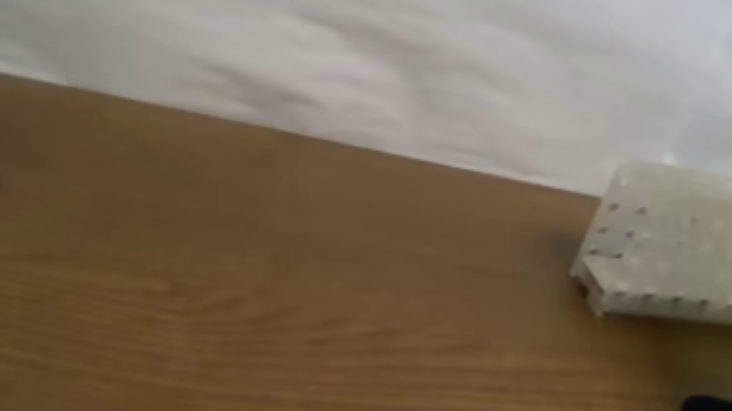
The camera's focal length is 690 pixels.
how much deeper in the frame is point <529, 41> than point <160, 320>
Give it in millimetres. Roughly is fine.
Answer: approx. 221 mm
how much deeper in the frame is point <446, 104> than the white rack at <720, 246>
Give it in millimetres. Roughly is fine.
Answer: approx. 157 mm
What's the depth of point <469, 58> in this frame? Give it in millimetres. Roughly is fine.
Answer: approx. 602 mm
